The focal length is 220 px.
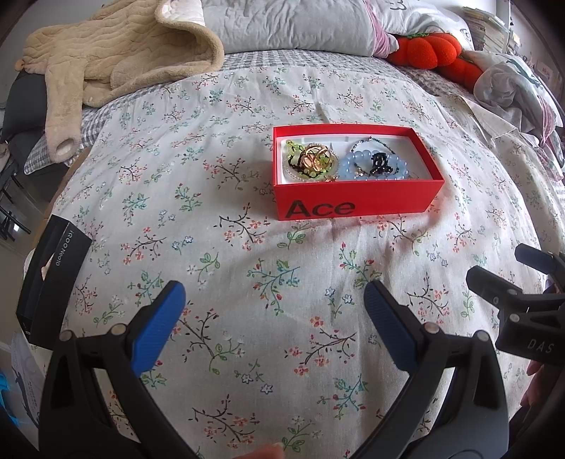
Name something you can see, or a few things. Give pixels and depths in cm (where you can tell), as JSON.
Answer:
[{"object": "blue bead bracelet", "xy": [357, 165]}, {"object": "beige fleece garment", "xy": [117, 57]}, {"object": "orange plush pumpkin", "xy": [427, 49]}, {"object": "black hair clip", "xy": [381, 162], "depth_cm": 19.3}, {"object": "red box", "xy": [357, 203], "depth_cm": 20.2}, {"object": "black carton", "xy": [49, 278]}]

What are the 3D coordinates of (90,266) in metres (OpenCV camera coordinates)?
(-0.229, 0.056, 0.198)

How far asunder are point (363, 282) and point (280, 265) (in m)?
0.079

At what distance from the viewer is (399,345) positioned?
6.6 cm

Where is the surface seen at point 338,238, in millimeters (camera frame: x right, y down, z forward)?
(64, 16, 207)

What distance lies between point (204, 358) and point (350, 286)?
14.3 centimetres

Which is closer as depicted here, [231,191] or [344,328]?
[344,328]

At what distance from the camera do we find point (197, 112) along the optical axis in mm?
393

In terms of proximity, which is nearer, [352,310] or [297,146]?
[352,310]

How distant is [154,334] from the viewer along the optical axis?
70mm

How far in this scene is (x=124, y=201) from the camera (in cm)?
25.1

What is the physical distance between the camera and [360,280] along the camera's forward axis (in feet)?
0.599

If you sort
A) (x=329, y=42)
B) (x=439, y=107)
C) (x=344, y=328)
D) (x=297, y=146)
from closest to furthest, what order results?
1. (x=344, y=328)
2. (x=297, y=146)
3. (x=439, y=107)
4. (x=329, y=42)

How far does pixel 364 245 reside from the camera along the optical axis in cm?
19.9

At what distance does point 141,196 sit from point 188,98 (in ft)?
0.891

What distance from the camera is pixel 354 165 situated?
0.214 metres

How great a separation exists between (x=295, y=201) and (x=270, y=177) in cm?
7.1

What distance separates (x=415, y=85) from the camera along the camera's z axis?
0.383 meters
